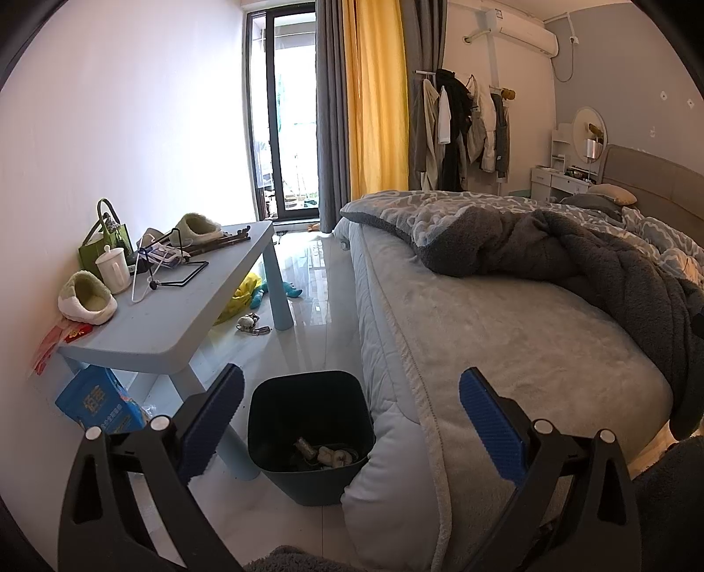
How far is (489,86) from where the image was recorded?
5.056 feet

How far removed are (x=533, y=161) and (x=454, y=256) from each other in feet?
8.024

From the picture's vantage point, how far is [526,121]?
68.63 inches

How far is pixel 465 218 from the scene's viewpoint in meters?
0.500

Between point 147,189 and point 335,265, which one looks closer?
point 147,189

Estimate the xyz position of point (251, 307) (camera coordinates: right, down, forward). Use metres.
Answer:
(-0.484, 0.075, 1.266)

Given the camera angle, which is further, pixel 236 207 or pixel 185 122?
pixel 236 207

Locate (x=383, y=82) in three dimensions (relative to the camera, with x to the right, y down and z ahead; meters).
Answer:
(0.252, -1.605, 1.596)

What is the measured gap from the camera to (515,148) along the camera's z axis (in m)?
1.898

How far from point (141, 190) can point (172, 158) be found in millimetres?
303

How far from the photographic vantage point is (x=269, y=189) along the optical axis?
2.323m

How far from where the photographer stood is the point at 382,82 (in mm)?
1592

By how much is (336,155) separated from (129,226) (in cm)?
153.5

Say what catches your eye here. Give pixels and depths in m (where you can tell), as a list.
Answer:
- white cup (112, 269)
- green bag (108, 240)
- light blue table (176, 308): 0.449 m
- dark trash bin (308, 401): 0.568 m
- blue package (101, 403)

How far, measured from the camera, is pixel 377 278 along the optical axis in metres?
0.588

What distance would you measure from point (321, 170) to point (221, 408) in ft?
6.726

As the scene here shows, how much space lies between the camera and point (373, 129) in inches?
68.47

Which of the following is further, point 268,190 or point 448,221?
point 268,190
